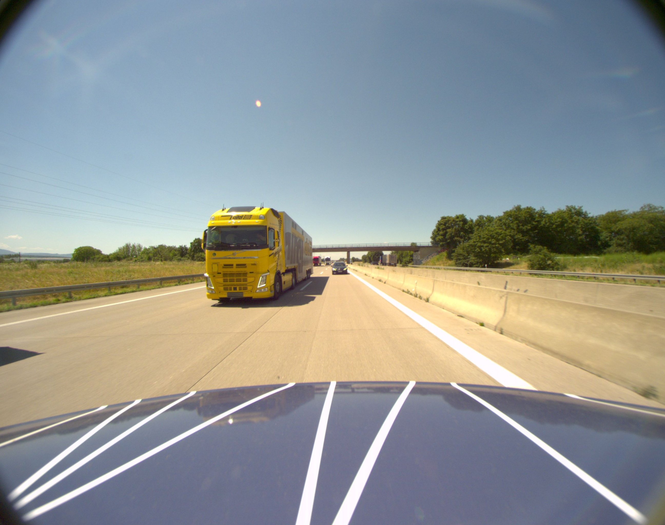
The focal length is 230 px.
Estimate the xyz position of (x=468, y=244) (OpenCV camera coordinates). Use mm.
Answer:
(26967, -4037, 46807)

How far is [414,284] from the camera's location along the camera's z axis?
33.2 feet

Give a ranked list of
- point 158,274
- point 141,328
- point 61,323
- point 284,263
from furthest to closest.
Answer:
point 158,274 > point 284,263 > point 61,323 > point 141,328

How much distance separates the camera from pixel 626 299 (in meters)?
4.53

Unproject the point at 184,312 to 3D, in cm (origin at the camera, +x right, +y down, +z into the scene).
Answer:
(-532, 169, 834)

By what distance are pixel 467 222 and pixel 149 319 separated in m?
68.1

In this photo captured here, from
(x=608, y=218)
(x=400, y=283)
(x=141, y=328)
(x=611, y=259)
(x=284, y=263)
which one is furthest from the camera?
(x=608, y=218)

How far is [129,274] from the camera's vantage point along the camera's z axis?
63.6 ft

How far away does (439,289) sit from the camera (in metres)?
7.71

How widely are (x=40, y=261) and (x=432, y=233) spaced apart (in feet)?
271

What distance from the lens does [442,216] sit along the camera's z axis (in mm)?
64329

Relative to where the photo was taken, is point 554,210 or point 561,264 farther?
point 554,210

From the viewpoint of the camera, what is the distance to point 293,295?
38.0ft

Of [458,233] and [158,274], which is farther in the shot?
[458,233]

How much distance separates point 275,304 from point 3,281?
259 inches

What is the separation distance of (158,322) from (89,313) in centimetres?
414

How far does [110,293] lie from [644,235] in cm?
8434

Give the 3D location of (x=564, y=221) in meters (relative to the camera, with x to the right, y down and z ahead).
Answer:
(51.92, -9.89, 52.50)

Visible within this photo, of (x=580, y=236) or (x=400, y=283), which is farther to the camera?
(x=580, y=236)

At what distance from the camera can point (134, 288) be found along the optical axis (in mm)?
15532

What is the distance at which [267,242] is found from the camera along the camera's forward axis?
8684mm

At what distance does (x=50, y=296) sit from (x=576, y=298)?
1935 centimetres

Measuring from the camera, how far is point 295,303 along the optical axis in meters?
9.49
